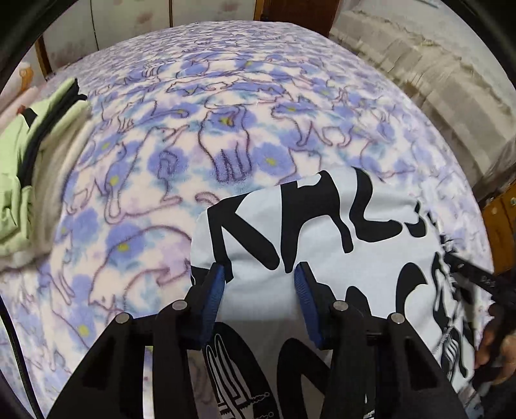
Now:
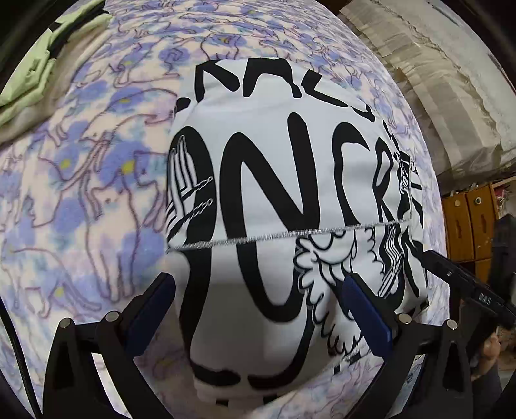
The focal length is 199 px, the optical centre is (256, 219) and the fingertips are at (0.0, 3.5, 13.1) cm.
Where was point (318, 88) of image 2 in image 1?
[368, 213]
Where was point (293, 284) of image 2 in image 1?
out of view
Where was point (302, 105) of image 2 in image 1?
[357, 265]
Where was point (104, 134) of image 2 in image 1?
[115, 302]
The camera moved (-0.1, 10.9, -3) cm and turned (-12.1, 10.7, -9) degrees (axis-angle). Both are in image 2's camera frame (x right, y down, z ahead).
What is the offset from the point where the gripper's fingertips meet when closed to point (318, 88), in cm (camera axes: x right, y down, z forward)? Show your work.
In image 1: (368, 213)
Lens distortion: too large to triangulate
Estimated depth ≈ 16.6 cm
Right of the camera ≈ 6.4 cm
Down from the camera ≈ -13.6 cm
Offset = (right, down, depth) − fingertips = (6.4, -13.6, 16.6) − (0.0, 3.5, 13.1) = (6.4, -17.1, 3.5) cm
Would the fingertips close on that exact spot? no
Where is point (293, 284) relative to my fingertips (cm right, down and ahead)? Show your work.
In image 1: out of view, so can't triangulate
Estimated depth ≈ 12.6 cm
Right of the camera ≈ 2.4 cm
Down from the camera ≈ 4.3 cm
Offset = (right, down, depth) − fingertips = (2.4, 4.3, 12.6) − (0.0, 3.5, 13.1) = (2.4, 0.8, -0.5) cm
Would the fingertips close on that exact spot? maybe
